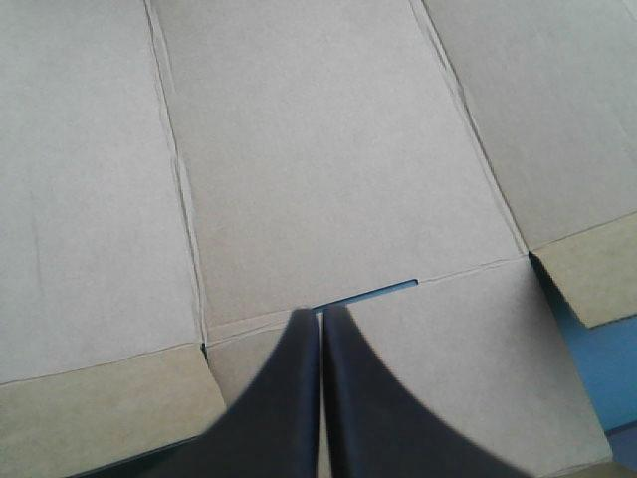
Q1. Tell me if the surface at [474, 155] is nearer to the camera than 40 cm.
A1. Yep.

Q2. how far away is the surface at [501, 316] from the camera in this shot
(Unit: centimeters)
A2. Depth: 24.8 cm.

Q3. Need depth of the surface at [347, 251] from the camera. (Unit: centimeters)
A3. Estimated at 26.6 cm.

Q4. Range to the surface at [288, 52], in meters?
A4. 0.310 m or so.

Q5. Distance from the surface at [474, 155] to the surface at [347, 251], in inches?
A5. 3.5 in

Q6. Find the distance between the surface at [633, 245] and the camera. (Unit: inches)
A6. Estimated at 8.8 in.

